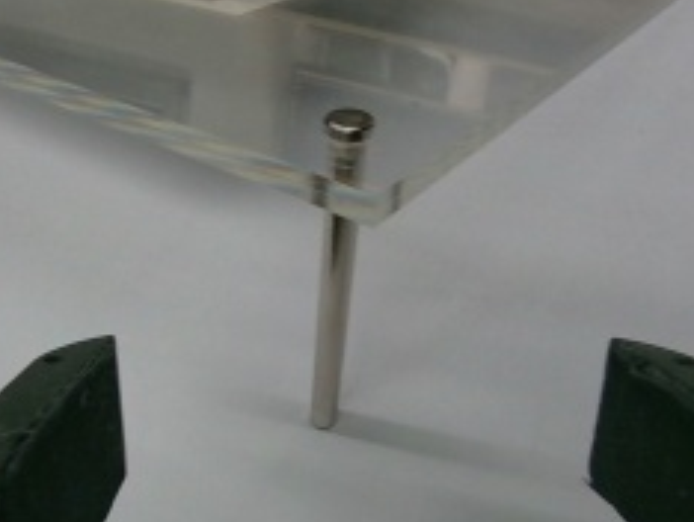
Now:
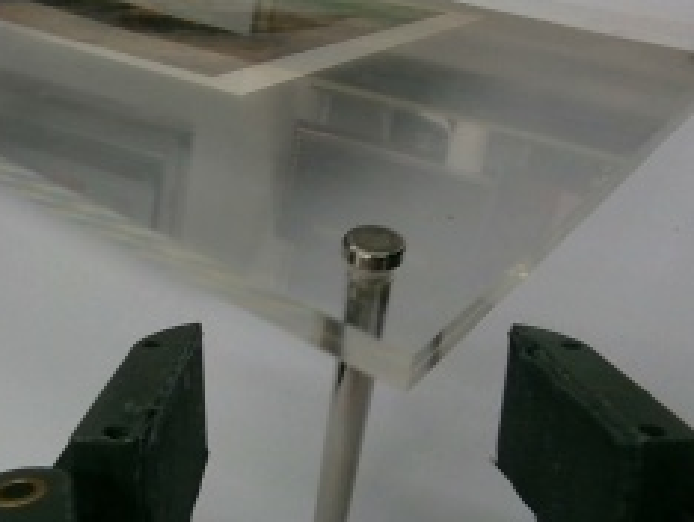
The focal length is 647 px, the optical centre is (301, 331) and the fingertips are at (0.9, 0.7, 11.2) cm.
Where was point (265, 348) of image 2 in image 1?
[268, 248]
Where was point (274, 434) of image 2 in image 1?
[275, 317]
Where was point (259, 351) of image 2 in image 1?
[263, 251]
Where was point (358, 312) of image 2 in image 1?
[340, 174]
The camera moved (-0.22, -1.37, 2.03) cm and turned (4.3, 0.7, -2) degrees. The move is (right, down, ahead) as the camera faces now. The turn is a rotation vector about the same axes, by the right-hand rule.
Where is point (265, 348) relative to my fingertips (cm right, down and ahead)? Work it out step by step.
Same point in image 1: (268, 248)
Lens distortion: small
Corrected for the turn = (268, 248) rotated by (-4.3, -0.7, 2) degrees = (262, 296)
Shift in y = 296 − 348 = -52 px
Pixels from centre = 296 − 331 = -35 px
Depth = (focal length × move down − pixels from centre × move ahead) ÷ shift = (647 × (-1.37) − (-35) × 2.03) ÷ (-52) = (-886.39 − (-71.05)) ÷ (-52) = -815.34 ÷ (-52) = 15.7 cm
Right of the camera = (x − centre x) × depth ÷ focal length = (265 − 301) × 15.7 ÷ 647 = -0.9 cm
Down from the camera = (y − centre y) × depth ÷ focal length = (348 − 331) × 15.7 ÷ 647 = 0.4 cm
From the fingertips = (right, down, depth) − fingertips = (-0.9, 0.4, 15.7) − (0.9, 0.7, 11.2) = (-1.8, -0.3, 4.5) cm
Is that point where the fingertips would close? no
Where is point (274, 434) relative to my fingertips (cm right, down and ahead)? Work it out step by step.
Same point in image 1: (275, 317)
Lens distortion: small
Corrected for the turn = (275, 317) rotated by (-4.3, -0.7, 2) degrees = (267, 365)
Shift in y = 365 − 434 = -69 px
Pixels from centre = 365 − 331 = 34 px
Depth = (focal length × move down − pixels from centre × move ahead) ÷ shift = (647 × (-1.37) − 34 × 2.03) ÷ (-69) = (-886.39 − 69.02) ÷ (-69) = -955.41 ÷ (-69) = 13.8 cm
Right of the camera = (x − centre x) × depth ÷ focal length = (274 − 301) × 13.8 ÷ 647 = -0.6 cm
Down from the camera = (y − centre y) × depth ÷ focal length = (434 − 331) × 13.8 ÷ 647 = 2.2 cm
From the fingertips = (right, down, depth) − fingertips = (-0.6, 2.2, 13.8) − (0.9, 0.7, 11.2) = (-1.5, 1.5, 2.6) cm
Is that point where the fingertips would close? no
